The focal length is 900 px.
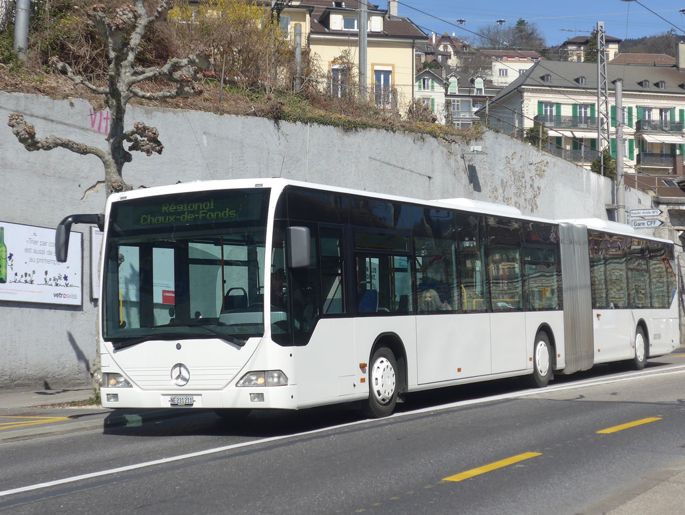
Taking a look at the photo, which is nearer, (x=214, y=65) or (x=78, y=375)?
(x=78, y=375)

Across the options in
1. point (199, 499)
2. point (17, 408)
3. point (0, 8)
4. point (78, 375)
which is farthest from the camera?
point (0, 8)

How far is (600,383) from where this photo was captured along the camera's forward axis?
1666 centimetres

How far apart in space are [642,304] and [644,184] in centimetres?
2340

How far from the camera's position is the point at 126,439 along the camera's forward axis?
10204 millimetres

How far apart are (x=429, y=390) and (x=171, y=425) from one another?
19.1ft

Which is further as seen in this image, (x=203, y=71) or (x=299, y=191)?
(x=203, y=71)

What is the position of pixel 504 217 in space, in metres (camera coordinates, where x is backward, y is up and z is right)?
(-15.30, 0.67, 2.73)

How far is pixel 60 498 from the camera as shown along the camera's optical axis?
6.86 meters

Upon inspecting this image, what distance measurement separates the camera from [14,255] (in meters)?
16.0

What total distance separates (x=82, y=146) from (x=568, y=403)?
8103 mm

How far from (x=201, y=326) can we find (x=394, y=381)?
304cm

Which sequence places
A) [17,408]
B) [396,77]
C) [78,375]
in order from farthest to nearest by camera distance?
1. [396,77]
2. [78,375]
3. [17,408]

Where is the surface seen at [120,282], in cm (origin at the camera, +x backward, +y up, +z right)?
(-1033, -28, -254)

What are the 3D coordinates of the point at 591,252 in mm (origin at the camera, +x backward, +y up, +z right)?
(-18595, 102, 5119)

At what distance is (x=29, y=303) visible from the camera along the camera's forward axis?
53.4ft

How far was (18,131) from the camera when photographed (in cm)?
1328

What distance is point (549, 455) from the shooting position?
8.65 metres

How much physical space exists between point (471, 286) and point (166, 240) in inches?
214

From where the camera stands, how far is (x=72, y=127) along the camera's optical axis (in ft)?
56.6

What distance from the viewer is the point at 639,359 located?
2042 cm

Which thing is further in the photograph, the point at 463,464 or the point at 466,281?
the point at 466,281

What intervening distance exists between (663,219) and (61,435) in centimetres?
3259
